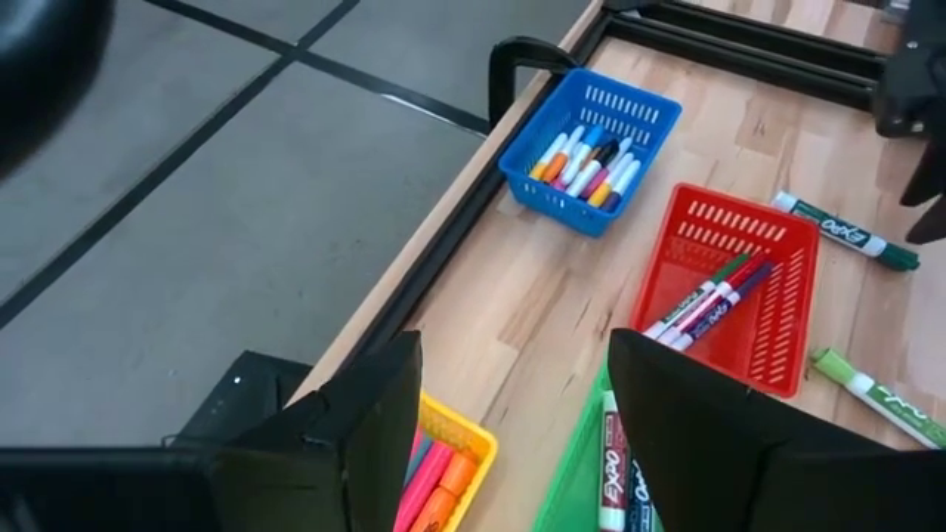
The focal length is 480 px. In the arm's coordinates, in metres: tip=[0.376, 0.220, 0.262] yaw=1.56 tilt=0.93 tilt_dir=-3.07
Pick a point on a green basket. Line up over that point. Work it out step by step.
Green basket: pixel (569, 507)
Going straight down, the gripper lands at: (533, 505)
Error right in the picture ≈ 0.025 m
Error up in the picture ≈ -0.001 m
Picture right, in the arm's axes = (cos(yaw), sin(yaw)) = (cos(1.56), sin(1.56)) = (0.011, 1.000)
Picture up, in the arm's axes = (-sin(yaw), cos(yaw)) = (-1.000, 0.011)
Move = error right × picture right + error up × picture up = 0.025 × (0.011, 1.000) + (-0.001) × (-1.000, 0.011) = (0.001, 0.025) m
Goal = tip + move = (0.376, 0.220) + (0.001, 0.025) = (0.377, 0.245) m
Distance to move = √(0.001² + 0.025²) = 0.025 m
Lined up to begin with (within 0.02 m)? 0.025 ≥ 0.02, so no
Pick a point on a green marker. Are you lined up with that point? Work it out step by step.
Green marker: pixel (872, 392)
Going straight down, the gripper lands at: (533, 505)
Error right in the picture ≈ 0.254 m
Error up in the picture ≈ 0.071 m
Picture right, in the arm's axes = (cos(yaw), sin(yaw)) = (cos(1.56), sin(1.56)) = (0.011, 1.000)
Picture up, in the arm's axes = (-sin(yaw), cos(yaw)) = (-1.000, 0.011)
Move = error right × picture right + error up × picture up = 0.254 × (0.011, 1.000) + 0.071 × (-1.000, 0.011) = (-0.068, 0.255) m
Goal = tip + move = (0.376, 0.220) + (-0.068, 0.255) = (0.308, 0.475) m
Distance to move = √((-0.068)² + 0.255²) = 0.264 m
Lined up (within 0.02 m)? 0.264 ≥ 0.02, so no
